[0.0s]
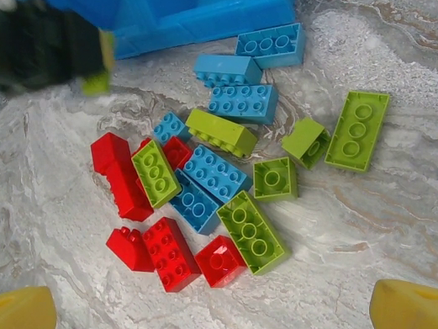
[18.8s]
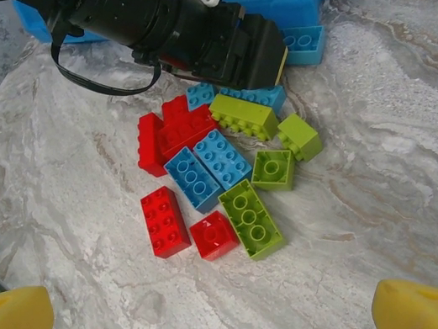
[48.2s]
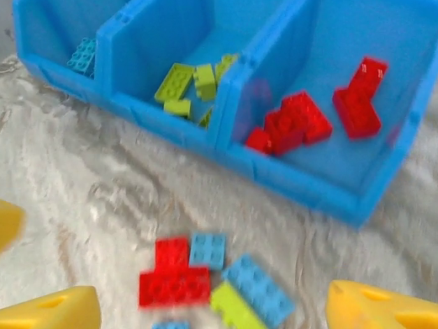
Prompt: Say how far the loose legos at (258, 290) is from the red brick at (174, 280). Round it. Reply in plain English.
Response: approx 8cm

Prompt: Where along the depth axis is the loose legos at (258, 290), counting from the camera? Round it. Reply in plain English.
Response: Close to 29cm.

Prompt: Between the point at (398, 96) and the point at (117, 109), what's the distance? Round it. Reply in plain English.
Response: Just about 34cm.

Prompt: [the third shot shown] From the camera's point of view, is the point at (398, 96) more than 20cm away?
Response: yep

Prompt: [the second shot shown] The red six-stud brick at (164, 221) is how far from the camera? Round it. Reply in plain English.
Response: The depth is 31cm.

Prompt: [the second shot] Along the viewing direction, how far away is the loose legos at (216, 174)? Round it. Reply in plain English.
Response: Maybe 31cm.

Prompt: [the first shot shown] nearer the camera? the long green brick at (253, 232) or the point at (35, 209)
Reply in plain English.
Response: Going with the long green brick at (253, 232).

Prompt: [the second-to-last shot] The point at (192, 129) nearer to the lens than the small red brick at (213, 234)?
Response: nope

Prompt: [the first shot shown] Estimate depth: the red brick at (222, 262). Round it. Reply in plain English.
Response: Approximately 27cm.

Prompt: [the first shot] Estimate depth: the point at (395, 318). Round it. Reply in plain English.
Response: 8cm from the camera.

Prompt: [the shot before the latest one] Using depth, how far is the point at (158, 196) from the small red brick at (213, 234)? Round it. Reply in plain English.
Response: I get 7cm.

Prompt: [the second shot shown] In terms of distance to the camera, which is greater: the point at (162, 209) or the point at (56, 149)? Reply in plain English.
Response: The farther one is the point at (56, 149).

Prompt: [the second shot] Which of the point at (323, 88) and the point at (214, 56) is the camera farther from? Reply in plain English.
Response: The point at (323, 88), by depth.

